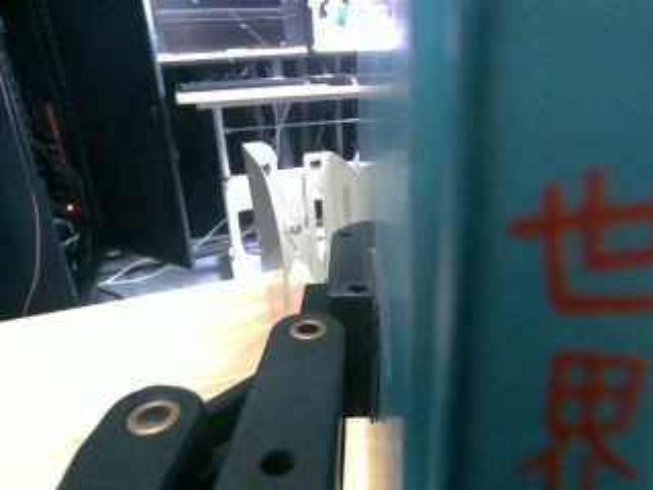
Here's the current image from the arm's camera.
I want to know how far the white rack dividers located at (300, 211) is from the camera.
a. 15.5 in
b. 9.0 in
a
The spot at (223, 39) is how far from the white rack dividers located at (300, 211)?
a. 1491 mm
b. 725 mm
a
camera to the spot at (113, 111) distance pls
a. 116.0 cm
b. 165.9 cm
b
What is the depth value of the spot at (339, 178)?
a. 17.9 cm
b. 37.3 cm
b
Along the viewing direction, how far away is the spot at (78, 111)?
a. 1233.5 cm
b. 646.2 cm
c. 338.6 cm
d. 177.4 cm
d
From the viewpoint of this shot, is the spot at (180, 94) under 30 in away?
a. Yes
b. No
b
